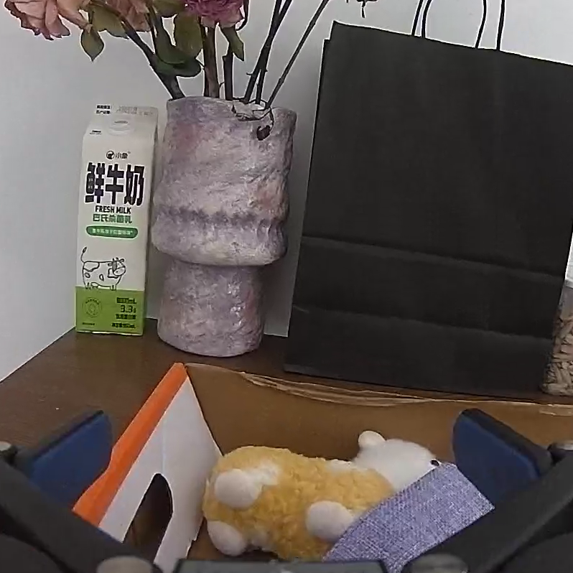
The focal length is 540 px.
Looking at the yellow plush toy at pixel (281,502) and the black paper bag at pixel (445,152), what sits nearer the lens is the yellow plush toy.
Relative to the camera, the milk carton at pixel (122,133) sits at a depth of 495 mm.
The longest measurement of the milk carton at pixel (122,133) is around 232 mm.
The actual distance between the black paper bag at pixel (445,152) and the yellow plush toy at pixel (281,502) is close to 346 mm.
